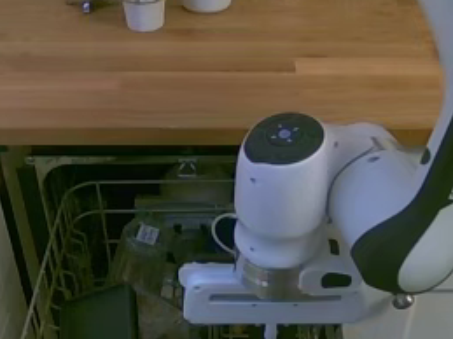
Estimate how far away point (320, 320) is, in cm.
75.8
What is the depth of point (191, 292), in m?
0.729
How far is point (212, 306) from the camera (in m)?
0.745
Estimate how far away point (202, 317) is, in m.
0.757
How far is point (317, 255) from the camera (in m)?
0.687
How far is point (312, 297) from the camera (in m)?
0.737
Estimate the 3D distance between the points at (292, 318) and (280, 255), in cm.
12.8
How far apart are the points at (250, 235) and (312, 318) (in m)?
0.157
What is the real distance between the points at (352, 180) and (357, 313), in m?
0.186
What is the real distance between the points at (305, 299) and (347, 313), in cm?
5.1
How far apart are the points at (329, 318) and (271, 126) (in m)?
0.250
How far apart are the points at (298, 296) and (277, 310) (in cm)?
3.0
